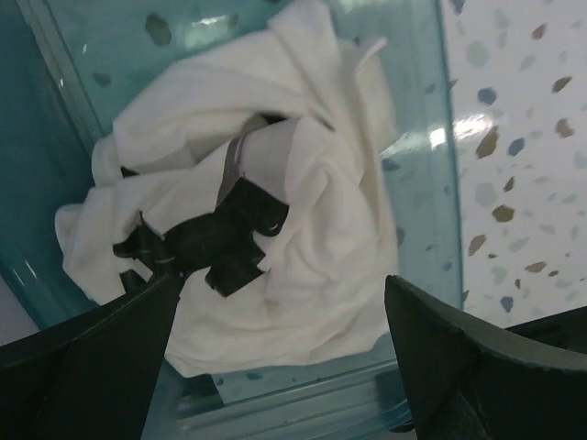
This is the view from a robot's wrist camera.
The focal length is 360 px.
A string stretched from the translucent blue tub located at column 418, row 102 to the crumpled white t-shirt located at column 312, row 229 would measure 0.129 m.
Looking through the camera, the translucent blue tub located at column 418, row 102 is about 0.262 m away.
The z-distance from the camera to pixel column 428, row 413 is 0.101 m.
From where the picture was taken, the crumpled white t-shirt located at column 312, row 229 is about 0.224 m away.
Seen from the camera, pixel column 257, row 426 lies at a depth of 0.366 m.
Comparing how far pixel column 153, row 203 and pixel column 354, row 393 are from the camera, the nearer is pixel column 153, row 203.
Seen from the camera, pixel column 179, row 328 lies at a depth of 0.262 m.
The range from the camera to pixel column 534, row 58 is 0.260 m.
